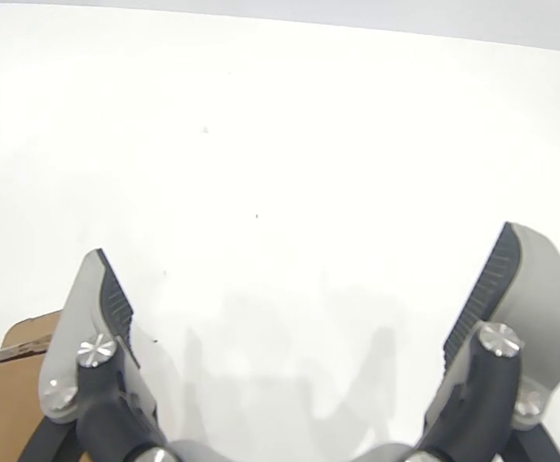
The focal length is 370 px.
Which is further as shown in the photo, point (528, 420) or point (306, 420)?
point (306, 420)

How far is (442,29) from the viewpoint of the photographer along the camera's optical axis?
61.03 inches

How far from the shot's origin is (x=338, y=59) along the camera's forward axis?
14.80 inches

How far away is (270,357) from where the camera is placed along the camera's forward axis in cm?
22.7

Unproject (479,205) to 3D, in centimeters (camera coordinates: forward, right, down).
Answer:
(27.7, 15.2, -1.9)

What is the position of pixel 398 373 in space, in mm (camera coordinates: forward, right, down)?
(219, 72, 84)

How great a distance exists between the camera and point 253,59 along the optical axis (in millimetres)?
382

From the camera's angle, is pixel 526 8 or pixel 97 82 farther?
pixel 526 8

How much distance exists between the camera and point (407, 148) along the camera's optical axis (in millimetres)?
310

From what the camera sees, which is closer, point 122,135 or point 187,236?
point 187,236

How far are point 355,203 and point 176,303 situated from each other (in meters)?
0.149

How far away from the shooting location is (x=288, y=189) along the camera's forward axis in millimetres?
293

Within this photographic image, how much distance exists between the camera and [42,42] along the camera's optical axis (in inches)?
16.58

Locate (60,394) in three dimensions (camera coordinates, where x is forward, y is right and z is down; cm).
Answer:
(7.7, -4.6, 3.5)

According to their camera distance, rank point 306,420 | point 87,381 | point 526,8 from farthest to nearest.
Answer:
point 526,8
point 306,420
point 87,381

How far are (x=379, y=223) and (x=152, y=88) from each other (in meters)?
0.258

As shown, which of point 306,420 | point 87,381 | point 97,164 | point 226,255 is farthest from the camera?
point 97,164

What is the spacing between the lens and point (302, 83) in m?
0.358

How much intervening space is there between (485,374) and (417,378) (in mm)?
160

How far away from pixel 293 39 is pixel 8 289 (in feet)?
1.155

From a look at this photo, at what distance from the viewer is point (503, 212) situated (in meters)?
0.273

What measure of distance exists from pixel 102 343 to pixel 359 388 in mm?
172

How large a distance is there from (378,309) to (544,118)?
23.9 centimetres
